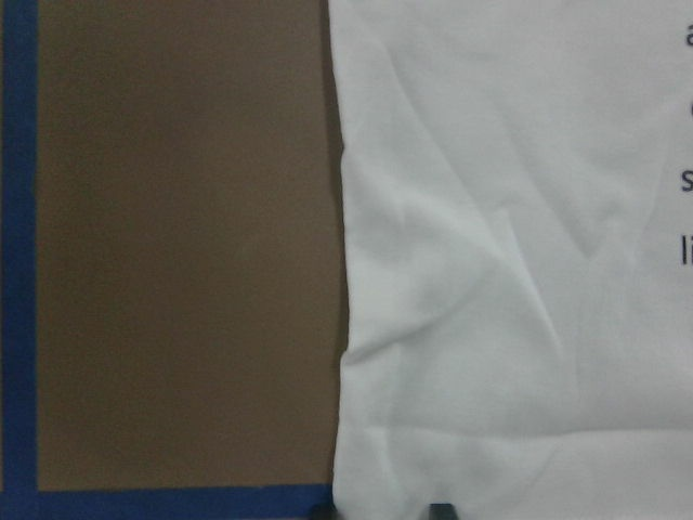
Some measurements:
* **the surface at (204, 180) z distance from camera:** 6.2 inches
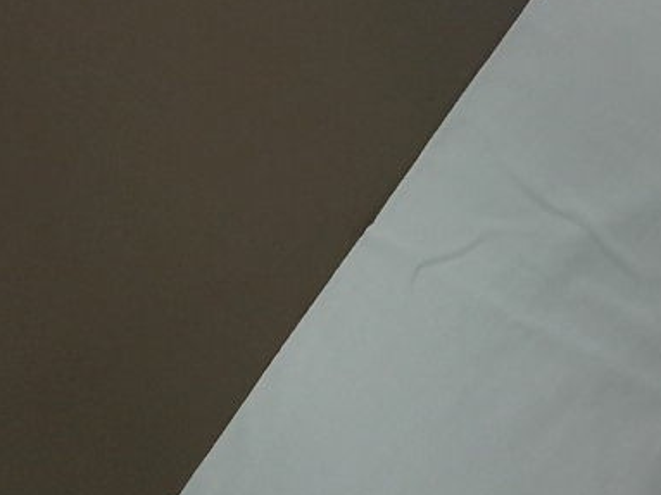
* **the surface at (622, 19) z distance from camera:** 12.9 inches
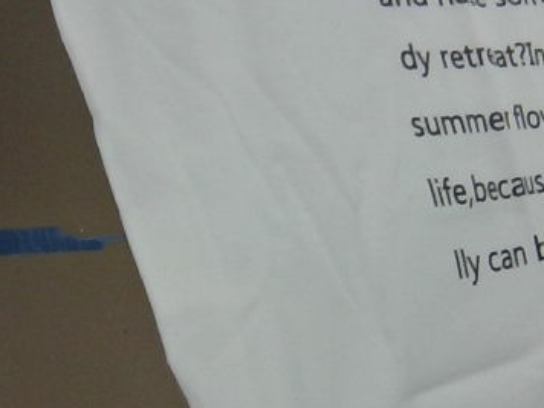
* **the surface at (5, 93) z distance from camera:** 10.0 inches
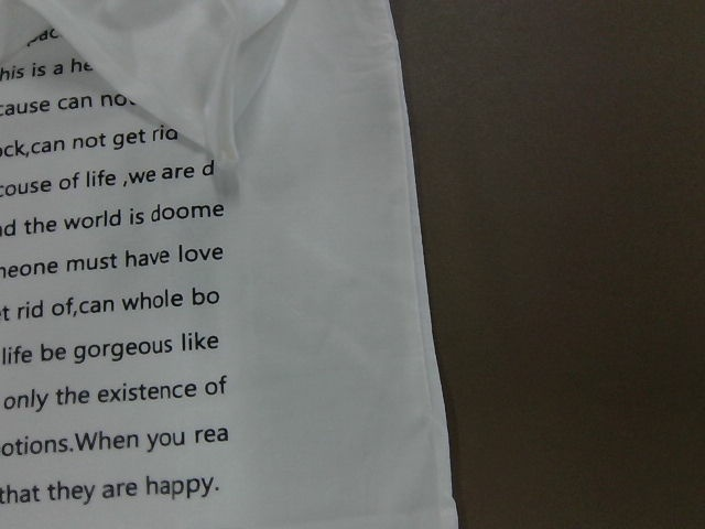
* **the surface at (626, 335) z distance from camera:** 9.6 inches
